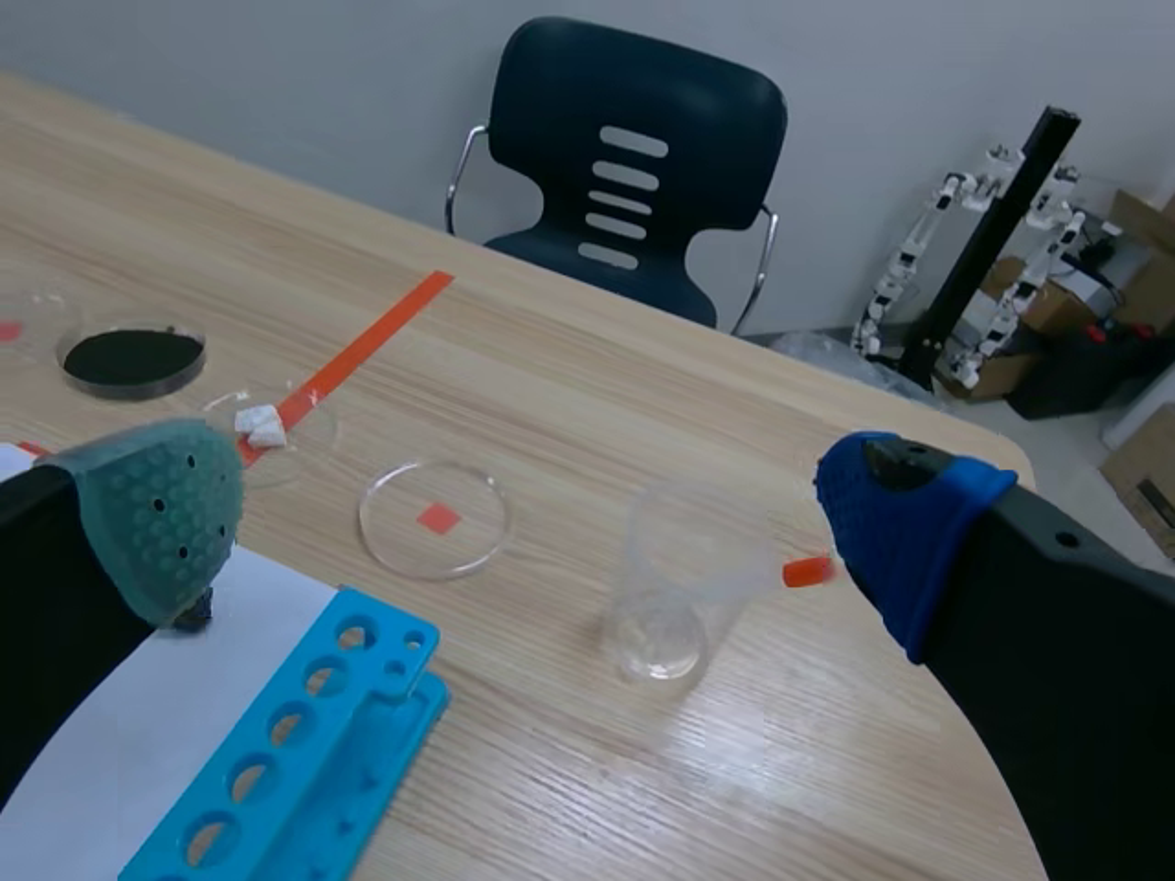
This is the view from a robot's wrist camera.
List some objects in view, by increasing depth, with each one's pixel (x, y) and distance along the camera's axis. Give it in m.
blue test tube rack: [298, 790], 0.251 m
white paper sheet: [94, 793], 0.302 m
small black object: [199, 615], 0.354 m
clear plastic cup: [696, 555], 0.379 m
clear petri dish: [436, 520], 0.442 m
white crumpled object: [263, 426], 0.453 m
clear petri dish: [311, 441], 0.467 m
black powder dish: [149, 358], 0.487 m
clear petri dish: [33, 312], 0.500 m
dark blue chair: [636, 147], 1.145 m
small black object: [1054, 129], 1.482 m
cardboard box: [1056, 311], 1.917 m
cardboard box: [1001, 375], 1.970 m

